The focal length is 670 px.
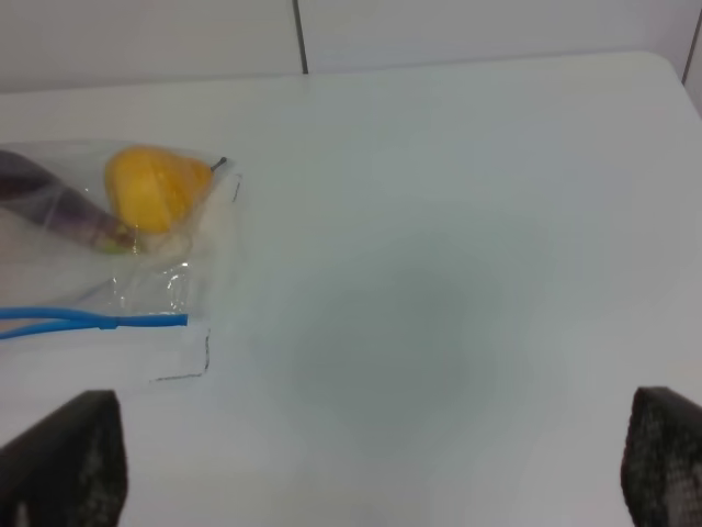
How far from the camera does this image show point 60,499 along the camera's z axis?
4.15 inches

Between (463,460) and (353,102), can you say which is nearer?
(463,460)

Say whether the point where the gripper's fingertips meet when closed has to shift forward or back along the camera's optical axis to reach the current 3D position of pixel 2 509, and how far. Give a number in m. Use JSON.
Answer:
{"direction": "back", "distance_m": 0.029}

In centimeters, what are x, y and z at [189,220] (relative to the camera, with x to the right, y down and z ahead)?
(-13.8, -3.7, 56.2)

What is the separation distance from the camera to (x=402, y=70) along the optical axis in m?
0.701

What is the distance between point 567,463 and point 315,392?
162 millimetres

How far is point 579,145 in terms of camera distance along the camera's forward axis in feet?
1.958

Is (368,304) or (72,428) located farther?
(368,304)

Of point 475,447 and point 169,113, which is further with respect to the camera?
point 169,113

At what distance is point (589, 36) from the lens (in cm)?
69.6

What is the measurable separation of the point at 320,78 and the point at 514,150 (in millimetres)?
227

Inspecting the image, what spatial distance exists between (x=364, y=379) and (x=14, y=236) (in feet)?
1.075

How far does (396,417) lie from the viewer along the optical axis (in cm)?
42.7

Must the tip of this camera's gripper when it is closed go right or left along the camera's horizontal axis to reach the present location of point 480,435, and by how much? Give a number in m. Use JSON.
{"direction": "right", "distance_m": 0.076}

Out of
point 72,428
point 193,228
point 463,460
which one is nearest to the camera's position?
point 72,428

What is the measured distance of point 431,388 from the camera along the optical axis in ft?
1.445

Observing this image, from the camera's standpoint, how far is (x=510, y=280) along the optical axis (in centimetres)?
49.7

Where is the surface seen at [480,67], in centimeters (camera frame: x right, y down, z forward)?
(13.2, -20.4, 69.6)

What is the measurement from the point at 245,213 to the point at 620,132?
1.124 ft

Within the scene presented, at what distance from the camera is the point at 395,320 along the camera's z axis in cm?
48.0

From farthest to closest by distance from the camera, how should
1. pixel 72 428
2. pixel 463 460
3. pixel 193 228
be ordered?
1. pixel 193 228
2. pixel 463 460
3. pixel 72 428

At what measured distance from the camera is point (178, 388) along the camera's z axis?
455 millimetres

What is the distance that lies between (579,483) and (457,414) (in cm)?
8.0

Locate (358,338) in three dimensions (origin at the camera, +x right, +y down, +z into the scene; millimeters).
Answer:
(3, 52, 471)

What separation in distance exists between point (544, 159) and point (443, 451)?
0.294 m

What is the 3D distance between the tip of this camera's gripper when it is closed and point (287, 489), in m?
0.303

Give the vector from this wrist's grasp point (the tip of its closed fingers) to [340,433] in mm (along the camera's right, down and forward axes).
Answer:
(-11, 77, 303)
